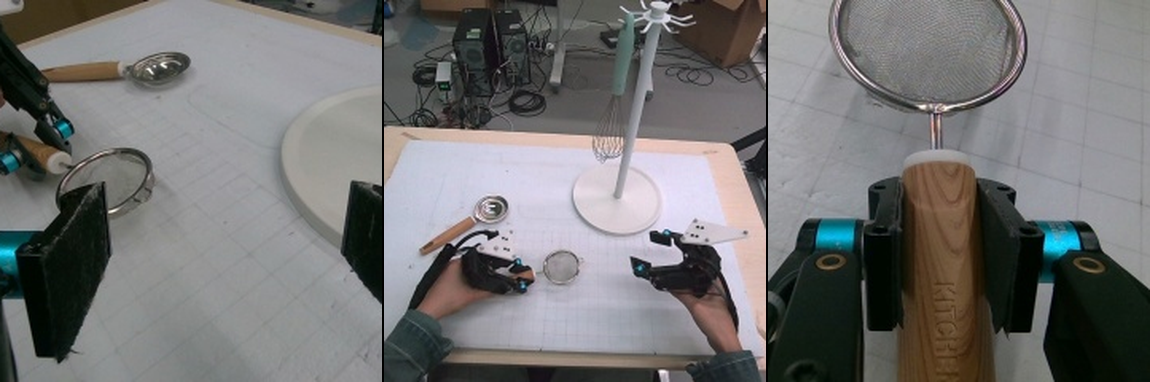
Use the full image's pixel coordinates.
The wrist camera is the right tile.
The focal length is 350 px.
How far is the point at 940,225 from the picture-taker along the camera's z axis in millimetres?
78

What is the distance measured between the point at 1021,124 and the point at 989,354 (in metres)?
0.098

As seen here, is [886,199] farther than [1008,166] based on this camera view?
No

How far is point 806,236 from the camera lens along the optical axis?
72 mm

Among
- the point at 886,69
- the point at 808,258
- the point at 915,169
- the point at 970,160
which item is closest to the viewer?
the point at 808,258

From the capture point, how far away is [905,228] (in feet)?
0.264

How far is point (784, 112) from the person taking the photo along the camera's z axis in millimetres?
131

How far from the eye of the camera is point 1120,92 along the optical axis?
0.167 meters

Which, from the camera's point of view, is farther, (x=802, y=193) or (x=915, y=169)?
(x=802, y=193)

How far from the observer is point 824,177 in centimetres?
12.2

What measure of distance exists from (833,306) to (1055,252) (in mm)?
46

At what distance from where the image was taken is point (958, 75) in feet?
0.357

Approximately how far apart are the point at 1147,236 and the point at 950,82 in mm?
92

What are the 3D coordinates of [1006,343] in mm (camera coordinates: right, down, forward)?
(14, 46, 109)

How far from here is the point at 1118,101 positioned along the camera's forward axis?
0.165 metres

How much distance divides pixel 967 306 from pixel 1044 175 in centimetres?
7.9

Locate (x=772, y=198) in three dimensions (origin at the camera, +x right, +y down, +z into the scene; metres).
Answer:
(-0.067, 0.003, 0.115)
